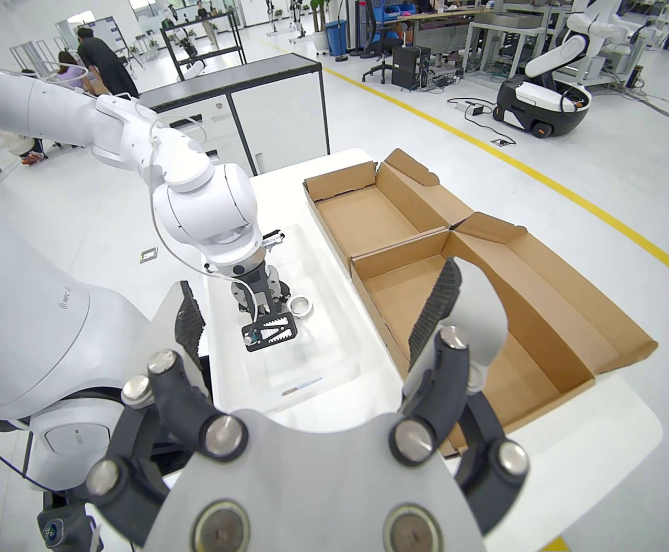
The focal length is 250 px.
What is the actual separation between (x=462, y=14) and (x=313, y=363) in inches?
178.05

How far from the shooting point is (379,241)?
58.4 centimetres

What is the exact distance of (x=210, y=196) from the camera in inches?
11.00

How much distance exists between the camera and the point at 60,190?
2.652m

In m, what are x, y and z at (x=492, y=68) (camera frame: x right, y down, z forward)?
(2.396, -2.765, 3.313)

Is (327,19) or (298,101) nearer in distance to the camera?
(298,101)

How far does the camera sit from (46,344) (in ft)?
1.035

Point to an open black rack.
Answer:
[202,47]

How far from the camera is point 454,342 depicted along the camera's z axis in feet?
0.243

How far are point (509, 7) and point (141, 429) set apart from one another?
4.897 metres

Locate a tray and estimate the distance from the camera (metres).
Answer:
[314,366], 0.419 metres

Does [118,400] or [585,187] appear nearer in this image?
[118,400]

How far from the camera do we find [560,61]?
1.811 metres

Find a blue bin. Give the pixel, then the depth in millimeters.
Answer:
(335, 33), 4307 millimeters

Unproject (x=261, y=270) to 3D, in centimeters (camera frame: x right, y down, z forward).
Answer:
(-8.9, 0.8, 35.8)

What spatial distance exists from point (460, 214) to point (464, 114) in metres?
2.571

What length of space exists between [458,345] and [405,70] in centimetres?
398.8

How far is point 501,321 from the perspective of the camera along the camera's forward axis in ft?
0.251

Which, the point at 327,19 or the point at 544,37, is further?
the point at 327,19

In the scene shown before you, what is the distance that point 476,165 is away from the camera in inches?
75.32
